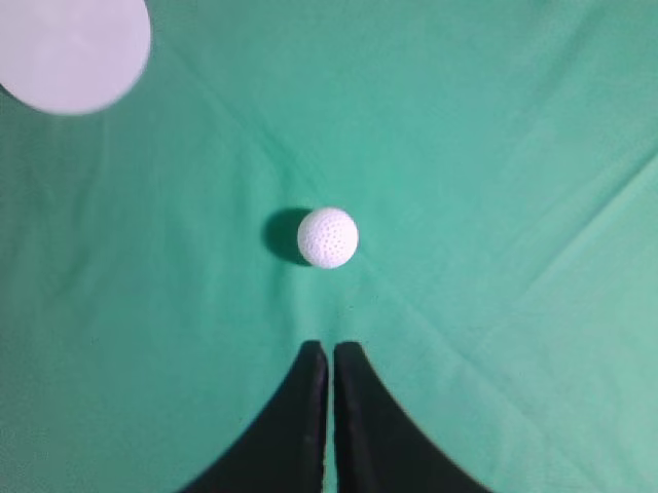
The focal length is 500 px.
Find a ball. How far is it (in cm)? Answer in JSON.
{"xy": [327, 235], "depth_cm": 31.4}
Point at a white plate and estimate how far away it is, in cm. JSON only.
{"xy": [74, 55], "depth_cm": 36.4}
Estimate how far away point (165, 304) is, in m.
0.35
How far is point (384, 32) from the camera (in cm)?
38.0
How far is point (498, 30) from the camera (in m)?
0.38
